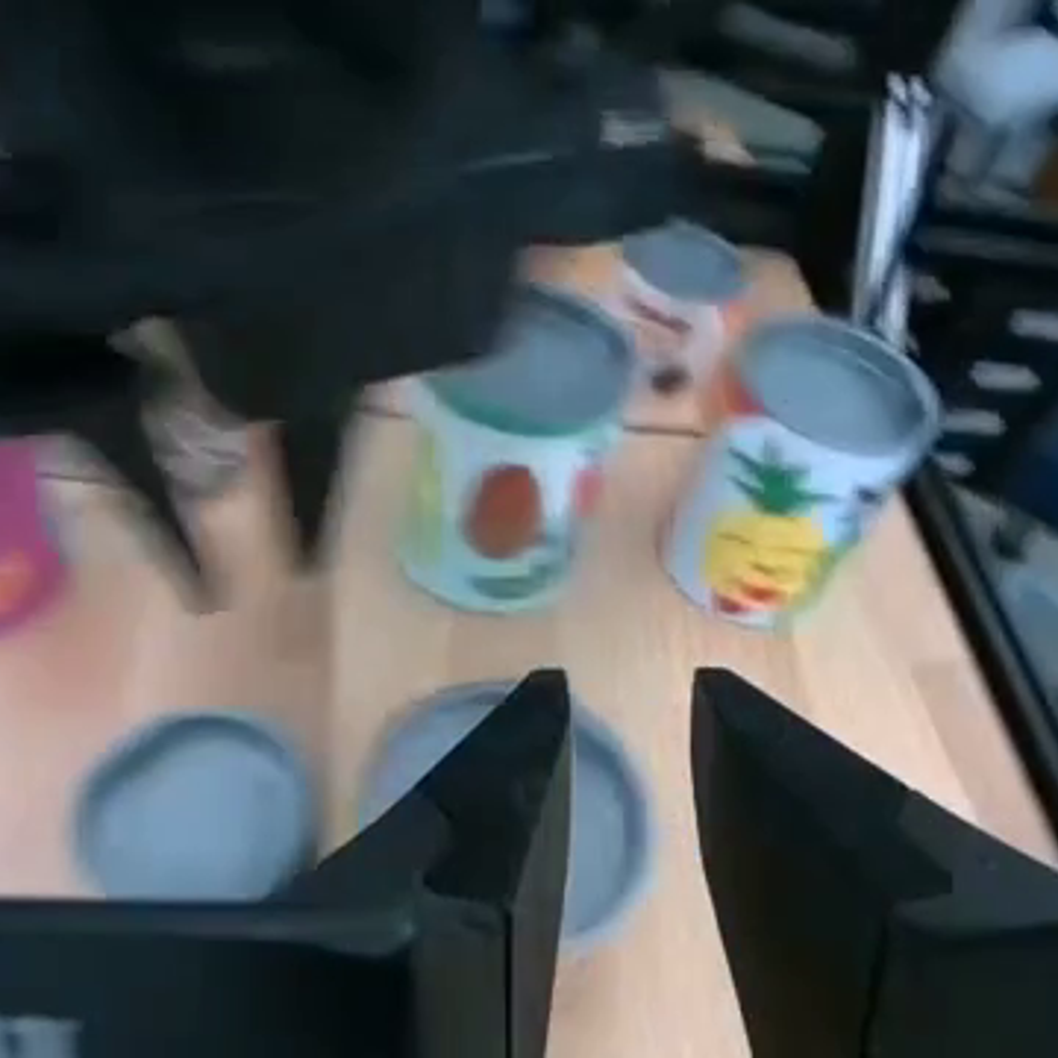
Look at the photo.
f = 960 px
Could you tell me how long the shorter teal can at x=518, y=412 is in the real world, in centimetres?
Around 10.5 cm, longest side.

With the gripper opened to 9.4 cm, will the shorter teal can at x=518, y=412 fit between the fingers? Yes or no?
yes

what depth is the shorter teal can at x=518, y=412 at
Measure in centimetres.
Roughly 26.4 cm.

